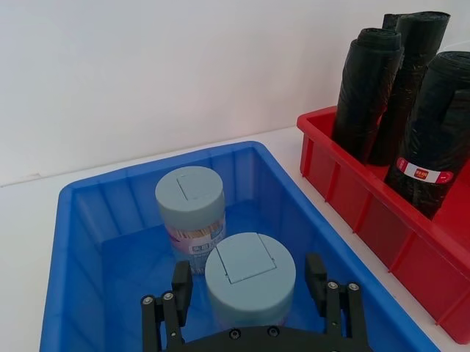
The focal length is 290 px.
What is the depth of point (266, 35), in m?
0.341
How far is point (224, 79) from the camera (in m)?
0.352
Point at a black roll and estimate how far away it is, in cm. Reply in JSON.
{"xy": [374, 55], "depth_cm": 22.2}
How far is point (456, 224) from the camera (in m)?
0.275
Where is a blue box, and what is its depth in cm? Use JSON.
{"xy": [113, 258], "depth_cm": 24.7}
